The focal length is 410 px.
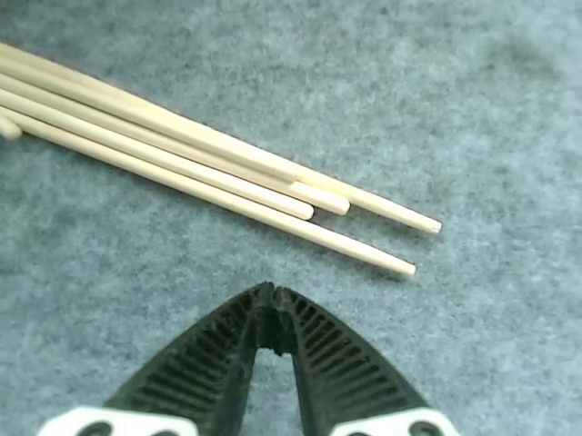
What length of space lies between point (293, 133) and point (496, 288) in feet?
0.293

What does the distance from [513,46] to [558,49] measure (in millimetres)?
18

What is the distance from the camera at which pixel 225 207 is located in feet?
0.465

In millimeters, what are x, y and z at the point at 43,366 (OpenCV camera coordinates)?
(-85, 49, 134)

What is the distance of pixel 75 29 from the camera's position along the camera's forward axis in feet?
0.510

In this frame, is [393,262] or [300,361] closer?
[300,361]

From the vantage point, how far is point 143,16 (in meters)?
0.157

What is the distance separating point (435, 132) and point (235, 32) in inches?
3.28

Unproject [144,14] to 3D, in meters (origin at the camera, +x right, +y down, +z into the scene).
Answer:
(-0.060, -0.078, 0.157)

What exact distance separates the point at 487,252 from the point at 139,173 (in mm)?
124

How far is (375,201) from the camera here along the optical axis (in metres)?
0.141

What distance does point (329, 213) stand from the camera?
145 millimetres

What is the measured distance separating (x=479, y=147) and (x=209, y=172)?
0.317 ft

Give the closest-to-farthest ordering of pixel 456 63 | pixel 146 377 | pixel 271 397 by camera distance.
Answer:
pixel 146 377 < pixel 271 397 < pixel 456 63

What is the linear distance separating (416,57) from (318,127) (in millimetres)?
46

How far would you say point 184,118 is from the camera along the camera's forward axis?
0.145m

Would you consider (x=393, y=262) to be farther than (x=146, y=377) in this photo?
Yes

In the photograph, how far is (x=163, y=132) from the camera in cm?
14.2

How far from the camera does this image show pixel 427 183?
0.481 feet

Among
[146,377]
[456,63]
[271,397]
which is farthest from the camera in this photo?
[456,63]

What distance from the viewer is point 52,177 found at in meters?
0.145

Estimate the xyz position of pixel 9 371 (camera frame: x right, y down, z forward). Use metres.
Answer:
(-0.096, 0.050, 0.134)
